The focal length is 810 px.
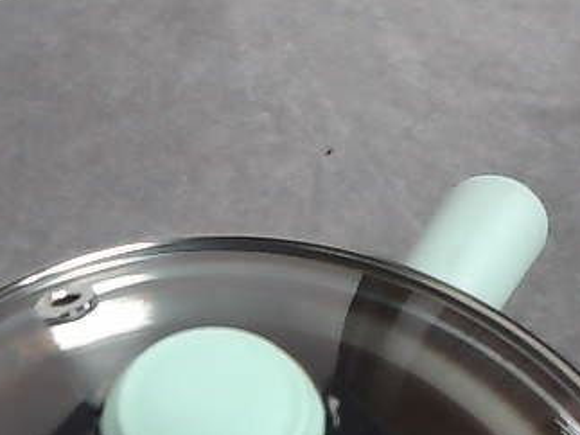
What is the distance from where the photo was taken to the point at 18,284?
0.578 ft

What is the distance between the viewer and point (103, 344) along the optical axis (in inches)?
7.04

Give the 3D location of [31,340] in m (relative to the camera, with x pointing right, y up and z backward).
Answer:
(-0.056, -0.027, -0.174)

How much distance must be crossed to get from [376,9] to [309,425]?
1.702 feet

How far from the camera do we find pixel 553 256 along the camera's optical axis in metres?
0.409

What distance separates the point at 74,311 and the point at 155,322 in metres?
0.018

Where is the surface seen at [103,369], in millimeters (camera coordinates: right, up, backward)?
(-41, -34, -177)

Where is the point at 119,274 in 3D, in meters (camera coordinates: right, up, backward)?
(-0.039, -0.013, -0.185)

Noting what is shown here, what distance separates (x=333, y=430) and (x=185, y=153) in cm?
36.4

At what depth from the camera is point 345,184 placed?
1.451 feet

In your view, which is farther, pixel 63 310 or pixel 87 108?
pixel 87 108

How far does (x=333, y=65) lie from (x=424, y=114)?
7.4 centimetres

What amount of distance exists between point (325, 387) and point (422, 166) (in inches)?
11.54

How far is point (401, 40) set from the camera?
1.833 feet

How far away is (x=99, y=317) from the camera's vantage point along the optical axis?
18.0cm

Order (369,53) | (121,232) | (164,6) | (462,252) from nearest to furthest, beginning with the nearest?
(462,252), (121,232), (369,53), (164,6)

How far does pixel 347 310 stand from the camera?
0.185 metres

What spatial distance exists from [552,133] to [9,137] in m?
0.312

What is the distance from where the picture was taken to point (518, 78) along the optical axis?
527 mm

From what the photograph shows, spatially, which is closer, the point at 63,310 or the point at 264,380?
the point at 264,380

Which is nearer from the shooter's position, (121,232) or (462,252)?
(462,252)

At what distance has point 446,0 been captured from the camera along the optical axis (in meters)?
0.601

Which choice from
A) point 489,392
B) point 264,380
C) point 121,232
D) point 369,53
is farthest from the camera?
point 369,53
